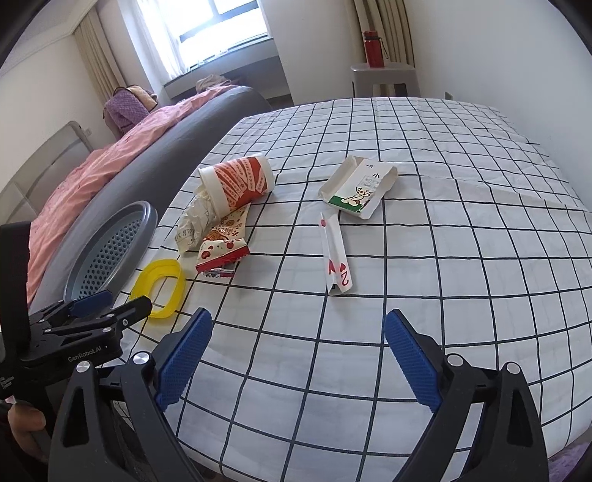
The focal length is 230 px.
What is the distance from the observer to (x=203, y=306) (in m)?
0.21

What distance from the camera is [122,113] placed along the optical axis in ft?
4.38

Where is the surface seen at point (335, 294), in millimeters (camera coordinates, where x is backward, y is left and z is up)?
(-182, -32, -42)

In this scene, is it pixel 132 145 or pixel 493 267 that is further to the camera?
pixel 132 145

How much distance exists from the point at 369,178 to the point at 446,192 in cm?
9.5

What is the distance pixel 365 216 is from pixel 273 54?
2218mm

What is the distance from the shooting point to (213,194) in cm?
24.0

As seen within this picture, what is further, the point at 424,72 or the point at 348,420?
the point at 424,72

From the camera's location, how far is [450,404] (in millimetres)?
44

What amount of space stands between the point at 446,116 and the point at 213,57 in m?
2.74

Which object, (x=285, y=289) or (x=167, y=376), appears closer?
(x=167, y=376)

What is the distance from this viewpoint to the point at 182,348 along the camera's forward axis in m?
0.08

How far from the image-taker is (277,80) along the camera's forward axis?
78.85 inches

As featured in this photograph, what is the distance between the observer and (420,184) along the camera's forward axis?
0.781ft

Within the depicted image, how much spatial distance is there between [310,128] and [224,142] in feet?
0.61

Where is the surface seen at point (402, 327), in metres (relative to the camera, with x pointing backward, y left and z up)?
(-0.091, -0.047, -0.038)

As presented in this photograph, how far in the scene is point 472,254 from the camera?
16.6 cm

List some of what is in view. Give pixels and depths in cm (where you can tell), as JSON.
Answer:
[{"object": "playing card", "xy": [336, 262], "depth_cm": 19.2}, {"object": "open green-and-white carton", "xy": [359, 186], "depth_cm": 22.5}, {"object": "red bottle", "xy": [372, 47]}]
